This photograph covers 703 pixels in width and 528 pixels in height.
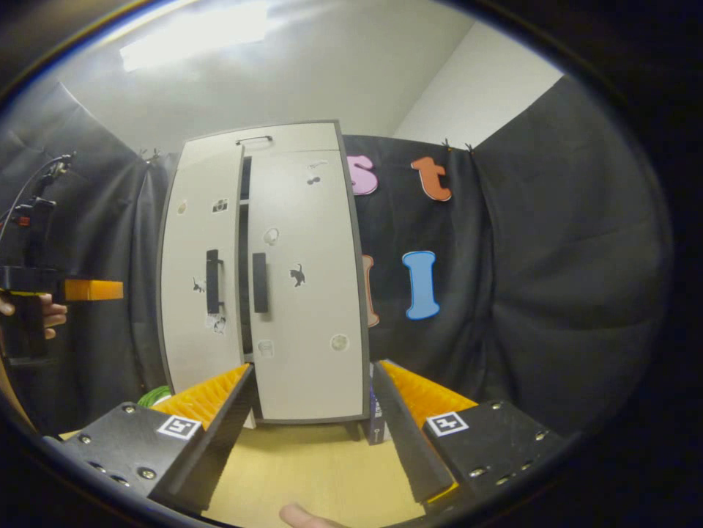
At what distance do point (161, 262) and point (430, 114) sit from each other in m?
2.132

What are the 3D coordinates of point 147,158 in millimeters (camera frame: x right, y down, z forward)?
(-998, -642, 725)

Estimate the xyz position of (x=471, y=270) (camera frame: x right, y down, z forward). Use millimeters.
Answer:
(554, 28, 977)

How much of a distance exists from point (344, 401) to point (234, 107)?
2.315m

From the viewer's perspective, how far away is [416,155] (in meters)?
1.055

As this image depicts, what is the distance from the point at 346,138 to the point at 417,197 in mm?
474

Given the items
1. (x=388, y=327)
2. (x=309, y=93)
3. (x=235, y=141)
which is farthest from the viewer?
(x=309, y=93)

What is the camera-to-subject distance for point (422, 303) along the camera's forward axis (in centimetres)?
95.0

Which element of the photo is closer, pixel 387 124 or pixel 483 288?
pixel 483 288

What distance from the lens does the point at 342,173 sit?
23.00 inches

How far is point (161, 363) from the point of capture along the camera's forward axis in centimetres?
66.3

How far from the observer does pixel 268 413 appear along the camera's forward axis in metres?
0.433

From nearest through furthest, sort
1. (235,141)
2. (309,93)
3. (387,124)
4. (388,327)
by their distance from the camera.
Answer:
(235,141), (388,327), (309,93), (387,124)

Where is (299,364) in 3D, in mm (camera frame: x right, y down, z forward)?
(-107, 252, 467)

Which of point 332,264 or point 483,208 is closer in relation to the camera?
point 332,264

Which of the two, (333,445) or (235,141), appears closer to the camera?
(333,445)

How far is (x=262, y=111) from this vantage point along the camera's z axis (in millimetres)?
1556

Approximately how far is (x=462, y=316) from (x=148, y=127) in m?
2.758

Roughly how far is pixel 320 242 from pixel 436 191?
0.773 metres

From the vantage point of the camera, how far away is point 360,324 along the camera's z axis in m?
0.514

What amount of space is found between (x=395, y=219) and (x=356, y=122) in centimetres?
174.5

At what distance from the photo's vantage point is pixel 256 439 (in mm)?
452

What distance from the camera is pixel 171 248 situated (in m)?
0.481
